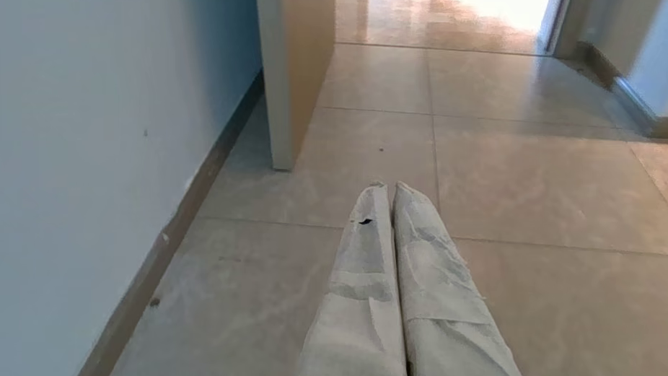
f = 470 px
The photo places the point at (405, 5) at a depth of 104.0 inches.
The distance of the point at (107, 19) from the point at (48, 246) is about 15.0 inches.
Going straight from the point at (204, 171) to the point at (171, 32) covers 13.7 inches.
The actual distance between the point at (405, 5) and the point at (568, 206) is close to 70.2 inches.
The distance between the lens and the point at (107, 19) is 31.3 inches.
Between the point at (171, 32) and the point at (204, 171), the one lying at greater depth is the point at (204, 171).
From the lens, the point at (568, 206) is about 47.9 inches away.
The depth of the point at (494, 222) minus the depth of the point at (48, 246) comes out to 19.6 inches.
